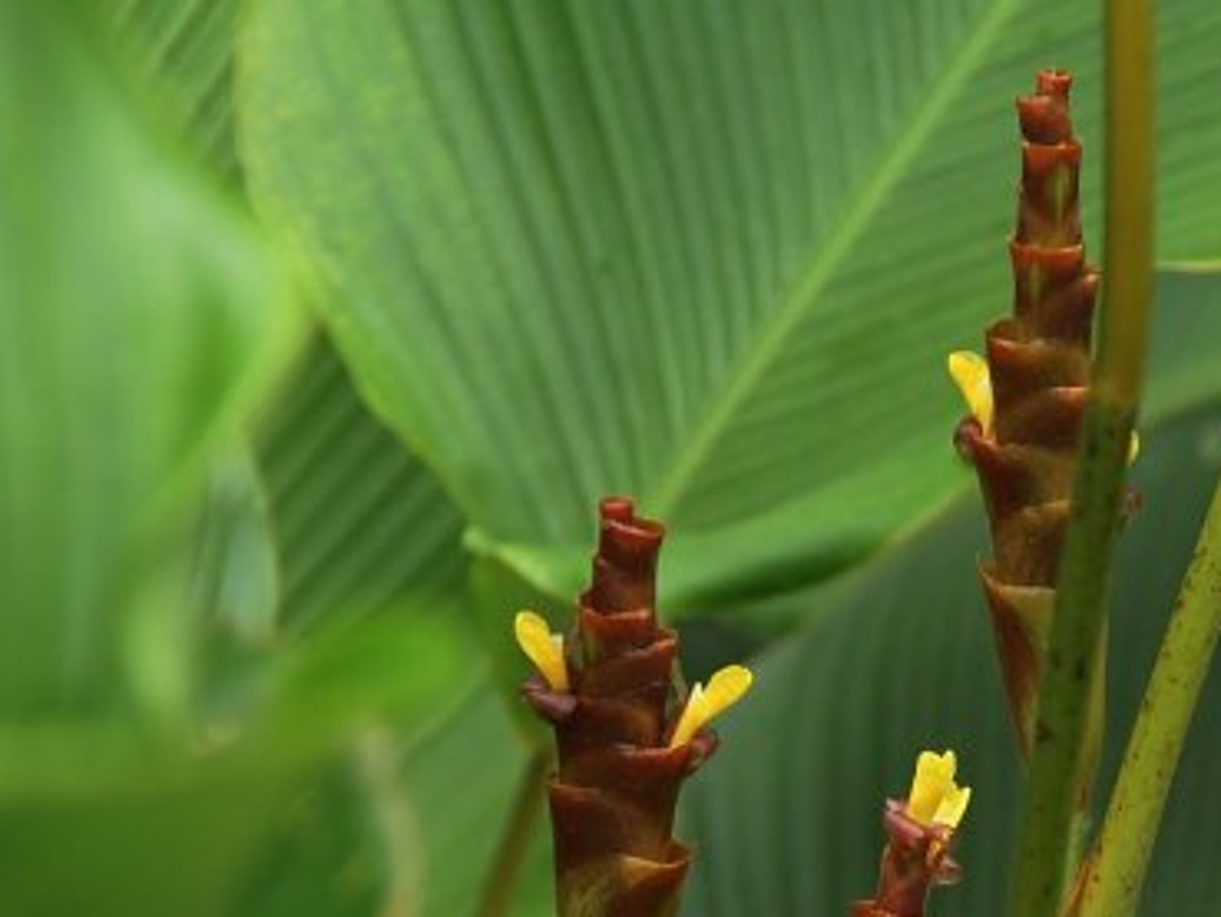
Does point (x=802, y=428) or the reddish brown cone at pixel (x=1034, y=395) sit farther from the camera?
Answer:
Point (x=802, y=428)
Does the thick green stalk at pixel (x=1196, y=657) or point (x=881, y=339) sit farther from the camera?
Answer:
Point (x=881, y=339)
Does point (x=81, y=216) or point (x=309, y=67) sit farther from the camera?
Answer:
Point (x=309, y=67)
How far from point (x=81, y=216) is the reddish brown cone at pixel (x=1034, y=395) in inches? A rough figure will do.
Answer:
12 inches
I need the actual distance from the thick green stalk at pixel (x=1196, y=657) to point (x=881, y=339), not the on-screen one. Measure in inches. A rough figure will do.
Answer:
9 inches
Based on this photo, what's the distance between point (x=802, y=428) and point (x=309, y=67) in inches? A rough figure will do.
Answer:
6 inches
